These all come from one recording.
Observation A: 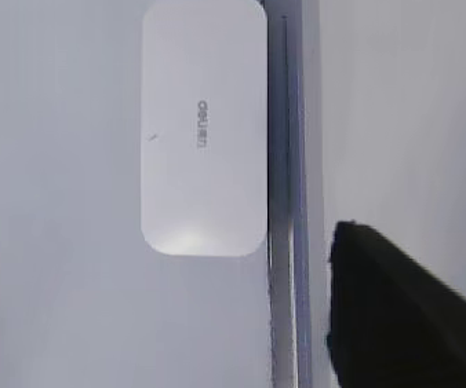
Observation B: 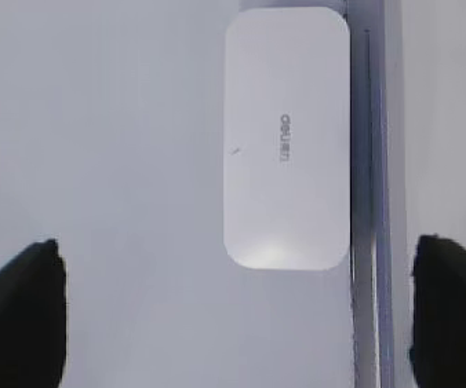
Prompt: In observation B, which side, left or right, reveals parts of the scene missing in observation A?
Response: left

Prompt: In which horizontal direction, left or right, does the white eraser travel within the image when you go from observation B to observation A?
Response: left

